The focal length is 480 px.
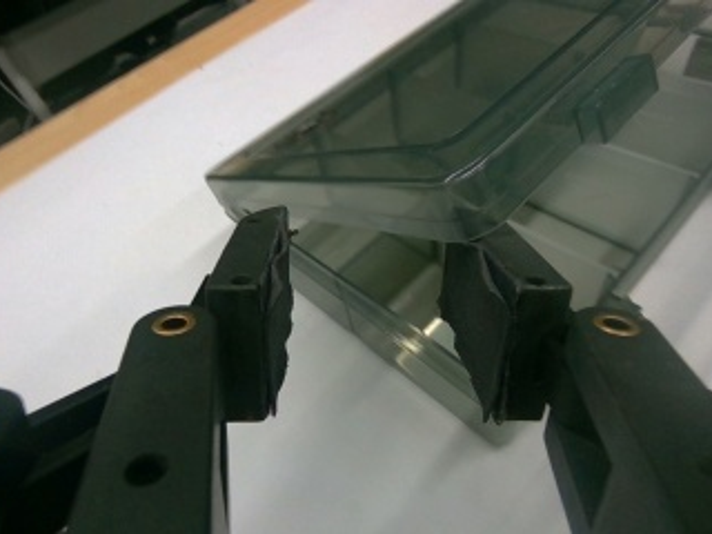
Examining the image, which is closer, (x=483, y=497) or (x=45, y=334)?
(x=483, y=497)

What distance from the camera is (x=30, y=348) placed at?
0.663 ft

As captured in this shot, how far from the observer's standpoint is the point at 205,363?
6.5cm

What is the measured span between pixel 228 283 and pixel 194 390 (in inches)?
0.85

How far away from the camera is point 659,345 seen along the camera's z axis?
6.9 centimetres

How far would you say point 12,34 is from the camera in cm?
129.2

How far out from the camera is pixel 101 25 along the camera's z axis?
56.96 inches

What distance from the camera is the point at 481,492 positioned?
14.3cm

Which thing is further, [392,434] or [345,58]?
[345,58]

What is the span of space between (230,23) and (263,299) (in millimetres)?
430

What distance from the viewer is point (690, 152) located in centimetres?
19.2

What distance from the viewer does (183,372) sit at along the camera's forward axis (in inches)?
2.47

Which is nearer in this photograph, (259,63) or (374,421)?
(374,421)

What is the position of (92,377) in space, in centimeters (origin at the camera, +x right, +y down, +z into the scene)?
(-10.6, 4.4, 18.8)

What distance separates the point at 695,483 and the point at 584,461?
0.019m

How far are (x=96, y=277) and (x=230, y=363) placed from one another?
0.589 feet

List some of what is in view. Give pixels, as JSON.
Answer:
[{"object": "lid", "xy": [443, 110]}]

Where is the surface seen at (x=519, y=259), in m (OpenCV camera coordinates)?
(0.028, -0.001, 0.083)
